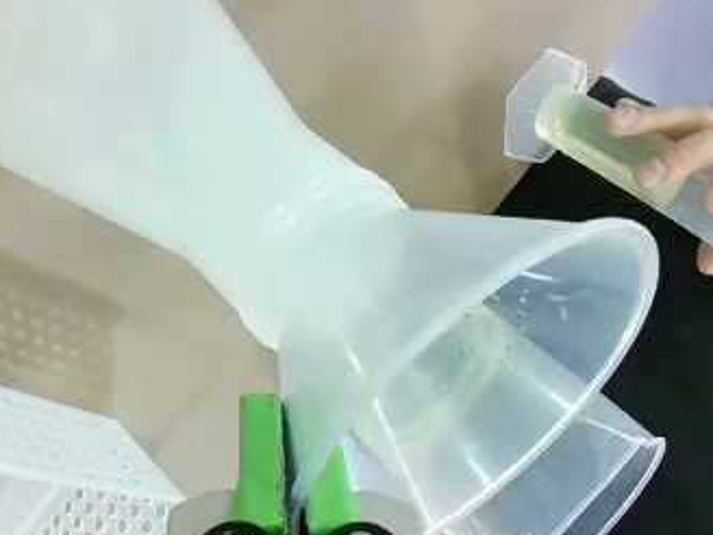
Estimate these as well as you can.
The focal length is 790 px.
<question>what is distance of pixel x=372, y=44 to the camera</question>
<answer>It's roughly 39 centimetres from the lens.</answer>
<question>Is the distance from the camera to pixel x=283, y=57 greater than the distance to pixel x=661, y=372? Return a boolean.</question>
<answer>False</answer>
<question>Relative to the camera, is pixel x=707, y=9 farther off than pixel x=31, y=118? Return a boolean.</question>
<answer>True</answer>
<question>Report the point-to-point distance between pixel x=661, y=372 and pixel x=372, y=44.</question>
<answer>About 28 centimetres apart.</answer>
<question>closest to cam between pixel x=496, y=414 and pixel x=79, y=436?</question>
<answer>Pretty sure it's pixel x=496, y=414.</answer>
